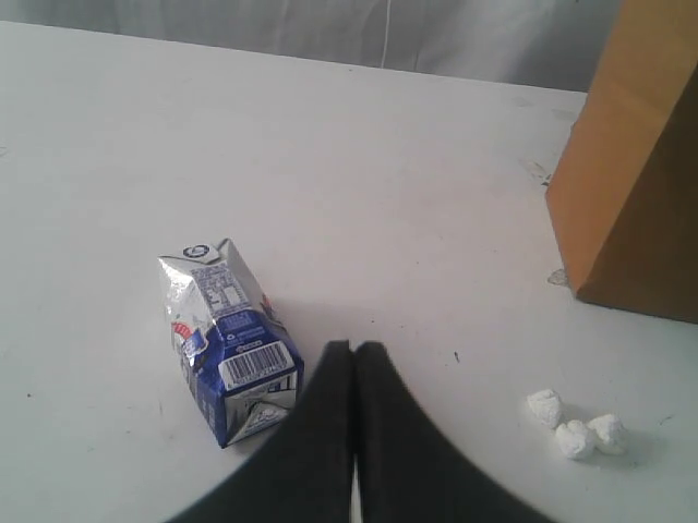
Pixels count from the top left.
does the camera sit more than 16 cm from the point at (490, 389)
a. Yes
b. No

a.

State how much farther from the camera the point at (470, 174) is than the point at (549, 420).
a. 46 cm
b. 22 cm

b.

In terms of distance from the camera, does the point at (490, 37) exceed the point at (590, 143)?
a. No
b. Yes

b.

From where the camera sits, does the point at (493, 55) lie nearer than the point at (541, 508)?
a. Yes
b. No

b.

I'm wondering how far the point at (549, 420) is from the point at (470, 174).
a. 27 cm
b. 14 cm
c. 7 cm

a.

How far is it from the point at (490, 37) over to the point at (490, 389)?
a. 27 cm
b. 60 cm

b.

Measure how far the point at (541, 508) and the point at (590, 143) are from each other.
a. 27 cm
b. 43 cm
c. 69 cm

a.

